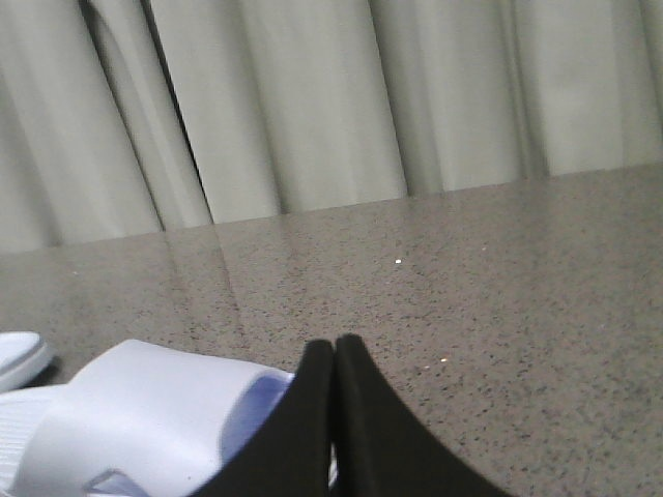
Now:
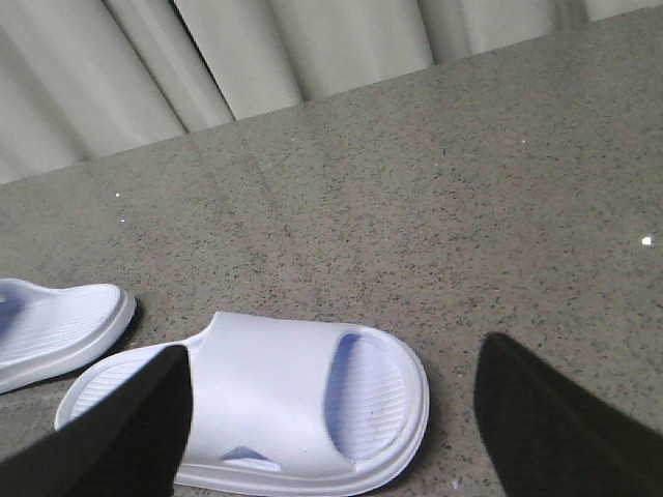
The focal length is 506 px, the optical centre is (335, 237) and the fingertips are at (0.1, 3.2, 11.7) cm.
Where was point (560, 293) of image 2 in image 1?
[511, 366]
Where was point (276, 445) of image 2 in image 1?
[153, 469]
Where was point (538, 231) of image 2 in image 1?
[491, 314]
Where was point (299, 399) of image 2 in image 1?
[195, 424]
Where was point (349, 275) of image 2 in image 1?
[291, 344]
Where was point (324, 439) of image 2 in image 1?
[215, 465]
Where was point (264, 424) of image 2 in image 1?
[146, 443]
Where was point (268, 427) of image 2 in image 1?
[150, 447]
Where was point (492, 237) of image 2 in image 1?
[445, 317]
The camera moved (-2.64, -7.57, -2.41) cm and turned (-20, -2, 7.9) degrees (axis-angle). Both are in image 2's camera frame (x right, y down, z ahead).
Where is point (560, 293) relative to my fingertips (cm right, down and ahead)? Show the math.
In image 1: (511, 366)
Lens distortion: small
Without the rotation = (511, 366) rotated by (20, 2, -7.9) degrees = (532, 161)
Shift in y = 161 − 293 = -132 px
Pixels from centre = 161 − 237 = -76 px
Depth = (focal length × move down − pixels from centre × move ahead) ÷ shift = (506 × (-7.57) − (-76) × (-2.41)) ÷ (-132) = (-3830.42 − 183.16) ÷ (-132) = -4013.58 ÷ (-132) = 30.4 cm
Right of the camera = (x − centre x) × depth ÷ focal length = (560 − 335) × 30.4 ÷ 506 = 13.5 cm
Down from the camera = (y − centre y) × depth ÷ focal length = (293 − 237) × 30.4 ÷ 506 = 3.4 cm
Offset = (right, down, depth) − fingertips = (13.5, 3.4, 30.4) − (0.1, 3.2, 11.7) = (13.4, 0.2, 18.7) cm
Would the fingertips close on that exact spot? no
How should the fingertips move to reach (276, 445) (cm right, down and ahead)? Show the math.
In image 1: (153, 469)
Lens distortion: small
Without the rotation = (153, 469) rotated by (20, 2, -7.9) degrees = (207, 296)
Shift in y = 296 − 445 = -149 px
Pixels from centre = 296 − 237 = 59 px
Depth = (focal length × move down − pixels from centre × move ahead) ÷ shift = (506 × (-7.57) − 59 × (-2.41)) ÷ (-149) = (-3830.42 − (-142.19)) ÷ (-149) = -3688.23 ÷ (-149) = 24.8 cm
Right of the camera = (x − centre x) × depth ÷ focal length = (276 − 335) × 24.8 ÷ 506 = -2.9 cm
Down from the camera = (y − centre y) × depth ÷ focal length = (445 − 237) × 24.8 ÷ 506 = 10.2 cm
Offset = (right, down, depth) − fingertips = (-2.9, 10.2, 24.8) − (0.1, 3.2, 11.7) = (-3.0, 7.0, 13.1) cm
Would the fingertips close on that exact spot? no
